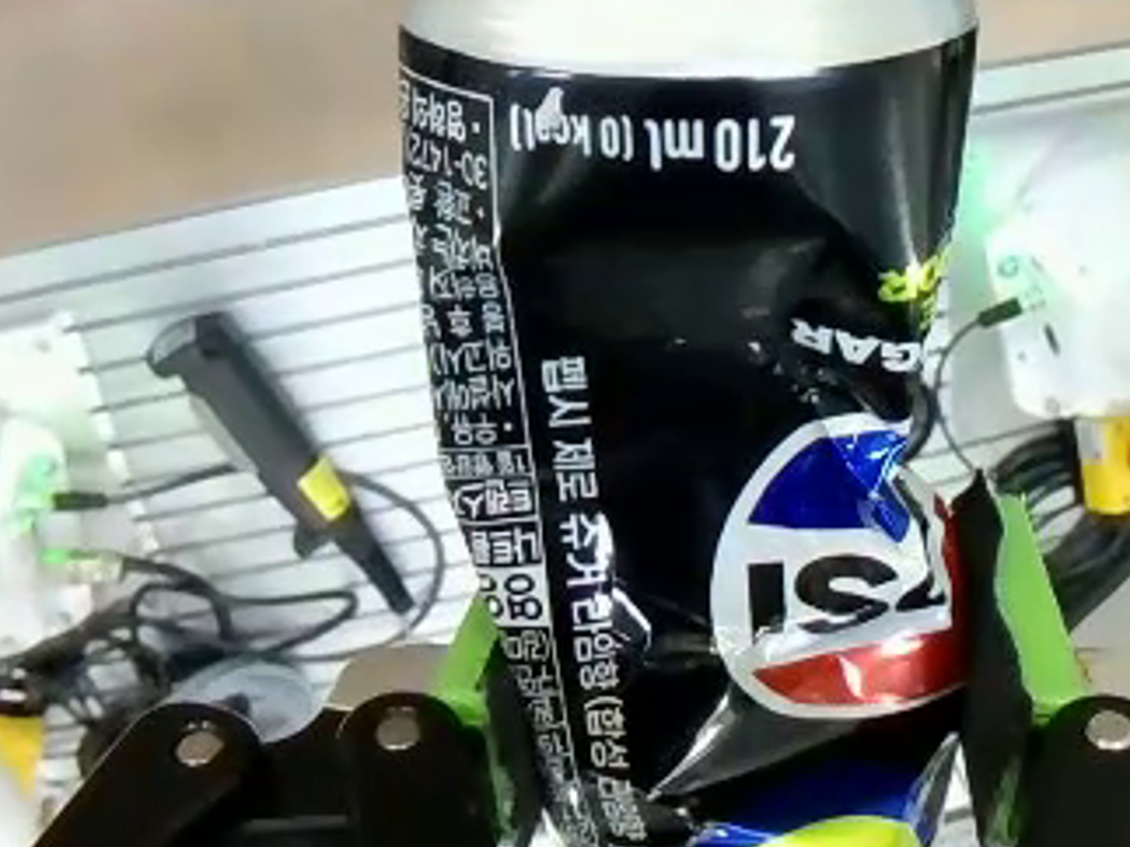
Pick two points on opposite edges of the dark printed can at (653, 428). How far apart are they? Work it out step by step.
Real size ≈ 4.3 cm
Endpoints: (439, 428), (907, 428)
Size in the image = 907 − 439 = 468 px
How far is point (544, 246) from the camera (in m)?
0.104
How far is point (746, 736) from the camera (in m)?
0.120
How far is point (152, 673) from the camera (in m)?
0.826
